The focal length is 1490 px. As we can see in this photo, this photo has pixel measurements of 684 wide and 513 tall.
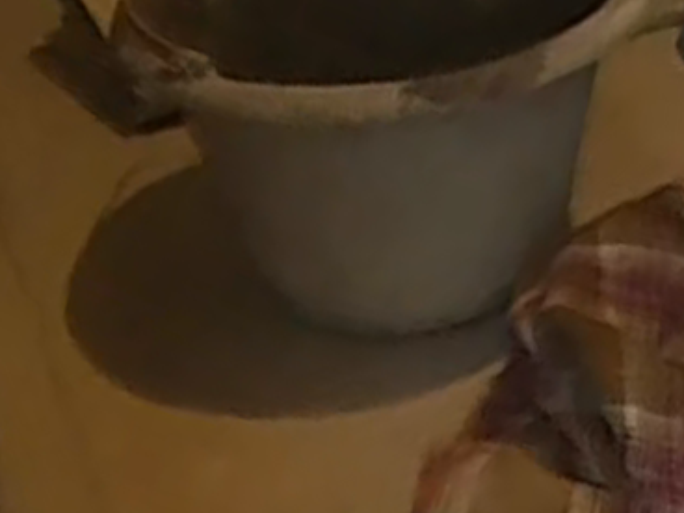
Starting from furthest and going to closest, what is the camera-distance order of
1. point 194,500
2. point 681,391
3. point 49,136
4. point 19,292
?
point 49,136, point 19,292, point 194,500, point 681,391

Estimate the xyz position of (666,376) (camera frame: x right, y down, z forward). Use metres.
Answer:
(0.132, 0.049, 0.600)

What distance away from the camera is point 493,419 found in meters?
0.68

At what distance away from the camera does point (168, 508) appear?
2.207ft

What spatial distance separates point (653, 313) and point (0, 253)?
40.9 cm

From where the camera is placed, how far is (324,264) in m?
0.73

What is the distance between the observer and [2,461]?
706mm

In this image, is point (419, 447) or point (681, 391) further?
point (419, 447)

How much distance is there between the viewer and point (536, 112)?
678 mm

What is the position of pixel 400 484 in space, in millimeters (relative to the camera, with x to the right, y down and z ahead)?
(26, 101, 663)

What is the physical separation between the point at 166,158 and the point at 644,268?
14.57 inches

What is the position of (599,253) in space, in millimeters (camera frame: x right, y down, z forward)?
(110, -1, 632)

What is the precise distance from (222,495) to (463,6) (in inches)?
12.25

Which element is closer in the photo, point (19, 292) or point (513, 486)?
point (513, 486)

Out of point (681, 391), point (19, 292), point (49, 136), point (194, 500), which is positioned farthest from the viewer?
point (49, 136)

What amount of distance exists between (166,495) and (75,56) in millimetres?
442

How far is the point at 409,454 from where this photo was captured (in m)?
0.68

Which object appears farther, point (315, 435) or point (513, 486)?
point (315, 435)

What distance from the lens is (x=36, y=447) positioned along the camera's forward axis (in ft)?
2.35

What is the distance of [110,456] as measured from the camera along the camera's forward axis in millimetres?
707

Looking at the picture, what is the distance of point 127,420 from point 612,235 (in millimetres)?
250

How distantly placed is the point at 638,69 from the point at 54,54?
1.312 ft

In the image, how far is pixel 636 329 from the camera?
0.61 m
